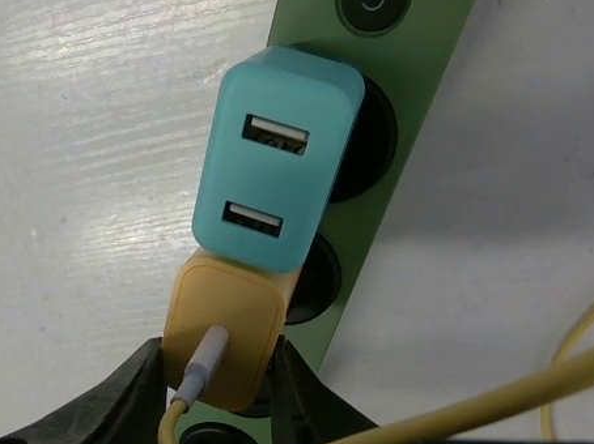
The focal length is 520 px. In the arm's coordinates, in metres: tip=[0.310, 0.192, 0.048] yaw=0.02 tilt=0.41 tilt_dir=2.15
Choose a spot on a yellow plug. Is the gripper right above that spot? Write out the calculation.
Yellow plug: at (227, 325)
Where the gripper would land: (218, 348)
Error right in the image: about 0.007 m
Error up in the image: about 0.021 m
Image right, in the arm's axes = (cos(yaw), sin(yaw)) = (cos(0.02), sin(0.02)) = (1.000, 0.020)
Image up, in the arm's axes = (-sin(yaw), cos(yaw)) = (-0.020, 1.000)
Move = error right * image right + error up * image up = 0.007 * (1.000, 0.020) + 0.021 * (-0.020, 1.000) = (0.007, 0.021) m
New position = tip + move = (0.310, 0.192) + (0.007, 0.021) = (0.317, 0.213) m
Distance to move = sqrt(0.007^2 + 0.021^2) = 0.022 m
Lined up (within 0.02 m)? 0.022 >= 0.02, so no
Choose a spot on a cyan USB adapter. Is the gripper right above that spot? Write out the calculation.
Cyan USB adapter: at (279, 165)
Where the gripper would land: (218, 348)
Error right in the image: about 0.019 m
Error up in the image: about 0.060 m
Image right, in the arm's axes = (cos(yaw), sin(yaw)) = (cos(0.02), sin(0.02)) = (1.000, 0.020)
Image up, in the arm's axes = (-sin(yaw), cos(yaw)) = (-0.020, 1.000)
Move = error right * image right + error up * image up = 0.019 * (1.000, 0.020) + 0.060 * (-0.020, 1.000) = (0.018, 0.060) m
New position = tip + move = (0.310, 0.192) + (0.018, 0.060) = (0.328, 0.252) m
Distance to move = sqrt(0.018^2 + 0.060^2) = 0.063 m
Lined up (within 0.02 m)? 0.063 >= 0.02, so no
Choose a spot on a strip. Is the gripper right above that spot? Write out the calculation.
Strip: at (403, 92)
Where the gripper would land: (218, 348)
Error right in the image: about 0.042 m
Error up in the image: about 0.069 m
Image right, in the arm's axes = (cos(yaw), sin(yaw)) = (cos(0.02), sin(0.02)) = (1.000, 0.020)
Image up, in the arm's axes = (-sin(yaw), cos(yaw)) = (-0.020, 1.000)
Move = error right * image right + error up * image up = 0.042 * (1.000, 0.020) + 0.069 * (-0.020, 1.000) = (0.041, 0.070) m
New position = tip + move = (0.310, 0.192) + (0.041, 0.070) = (0.351, 0.262) m
Distance to move = sqrt(0.041^2 + 0.070^2) = 0.081 m
Lined up (within 0.02 m)? 0.081 >= 0.02, so no
